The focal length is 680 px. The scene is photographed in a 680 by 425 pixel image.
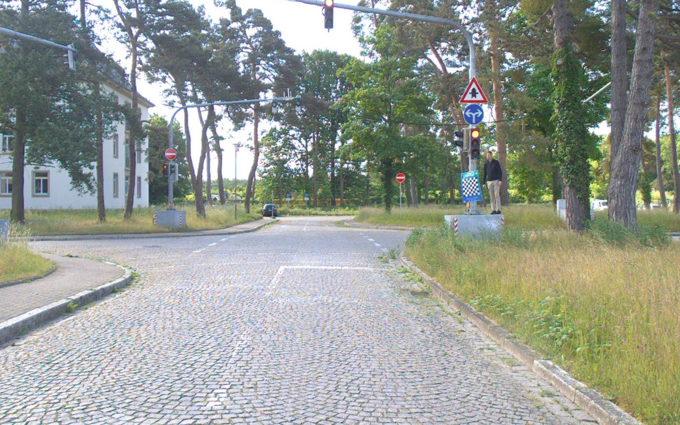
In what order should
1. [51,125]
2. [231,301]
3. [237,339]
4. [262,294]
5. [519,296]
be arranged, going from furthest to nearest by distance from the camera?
[51,125] > [262,294] > [231,301] > [519,296] > [237,339]

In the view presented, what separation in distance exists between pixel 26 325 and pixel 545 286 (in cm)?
663

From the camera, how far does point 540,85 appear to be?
152ft

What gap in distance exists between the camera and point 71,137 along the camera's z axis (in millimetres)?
31508

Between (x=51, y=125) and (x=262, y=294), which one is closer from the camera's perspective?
(x=262, y=294)

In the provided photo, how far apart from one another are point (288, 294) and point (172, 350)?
4.40 m

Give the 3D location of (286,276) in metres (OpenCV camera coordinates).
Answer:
(-1.13, 1.29, 14.39)

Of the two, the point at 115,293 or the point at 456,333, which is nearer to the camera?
the point at 456,333

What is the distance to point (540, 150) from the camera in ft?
141

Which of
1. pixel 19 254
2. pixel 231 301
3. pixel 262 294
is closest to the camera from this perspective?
pixel 231 301

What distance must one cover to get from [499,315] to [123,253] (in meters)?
16.2

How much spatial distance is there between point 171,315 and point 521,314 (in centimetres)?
472

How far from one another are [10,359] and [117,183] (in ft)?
196

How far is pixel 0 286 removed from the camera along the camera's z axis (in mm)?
11640

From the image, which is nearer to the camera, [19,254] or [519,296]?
[519,296]

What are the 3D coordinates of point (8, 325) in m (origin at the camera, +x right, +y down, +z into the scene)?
(-4.16, 1.36, 8.50)

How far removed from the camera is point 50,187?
194 ft

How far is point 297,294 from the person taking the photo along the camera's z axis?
37.8 feet

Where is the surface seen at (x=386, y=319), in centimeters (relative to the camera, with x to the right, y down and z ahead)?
(63, 138, 931)

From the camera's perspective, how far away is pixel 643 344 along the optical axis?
5944mm

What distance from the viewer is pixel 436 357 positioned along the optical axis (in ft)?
23.4

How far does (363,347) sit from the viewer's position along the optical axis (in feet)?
24.2

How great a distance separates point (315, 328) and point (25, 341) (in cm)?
361
